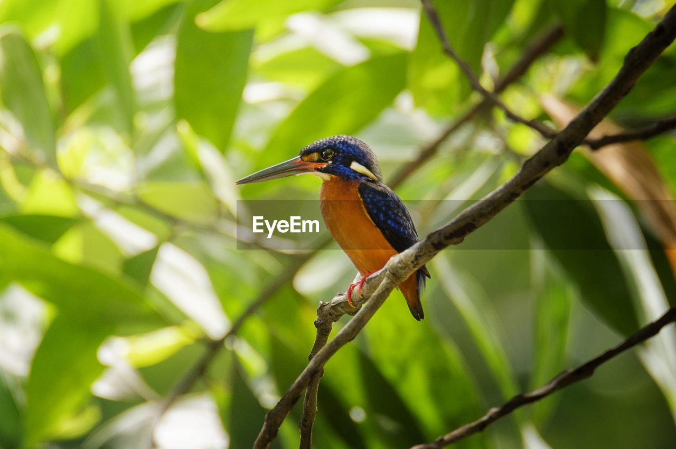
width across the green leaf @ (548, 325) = 2.6 centimeters
